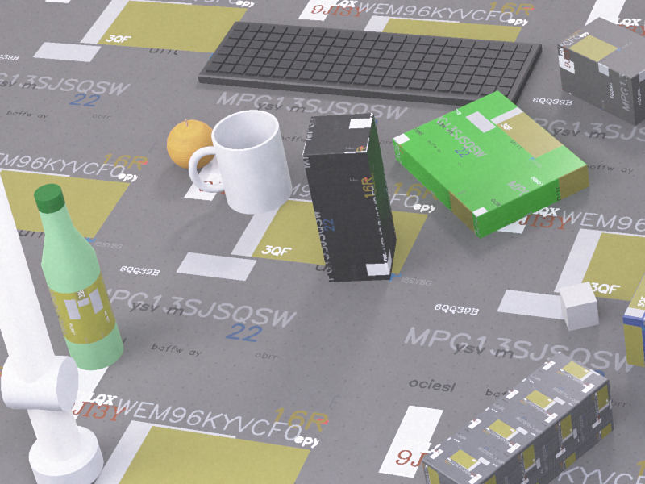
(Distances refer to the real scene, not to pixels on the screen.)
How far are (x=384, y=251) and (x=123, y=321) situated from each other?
312 millimetres

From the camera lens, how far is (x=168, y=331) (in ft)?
7.610

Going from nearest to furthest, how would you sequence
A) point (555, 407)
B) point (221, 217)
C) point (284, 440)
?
point (555, 407) → point (284, 440) → point (221, 217)

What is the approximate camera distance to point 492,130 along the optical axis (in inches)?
96.87

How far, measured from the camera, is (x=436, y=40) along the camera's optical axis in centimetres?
265.9

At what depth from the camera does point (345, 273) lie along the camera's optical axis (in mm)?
2328

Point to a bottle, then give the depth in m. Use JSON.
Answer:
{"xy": [76, 285], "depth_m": 2.213}

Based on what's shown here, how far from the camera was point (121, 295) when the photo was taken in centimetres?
238.4

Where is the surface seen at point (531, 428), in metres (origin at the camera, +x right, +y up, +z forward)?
(0.205, -0.183, 2.004)

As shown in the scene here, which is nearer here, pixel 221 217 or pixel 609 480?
pixel 609 480

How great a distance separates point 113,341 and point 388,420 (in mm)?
339

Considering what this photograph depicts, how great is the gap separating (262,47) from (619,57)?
0.507 m

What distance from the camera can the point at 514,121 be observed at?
2.467m

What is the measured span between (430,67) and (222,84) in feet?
0.922

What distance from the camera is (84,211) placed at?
2523 mm

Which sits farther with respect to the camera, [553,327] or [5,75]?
[5,75]

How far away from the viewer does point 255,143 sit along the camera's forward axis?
2.493 meters

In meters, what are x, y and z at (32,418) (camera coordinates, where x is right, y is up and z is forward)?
(-0.298, -0.181, 2.099)
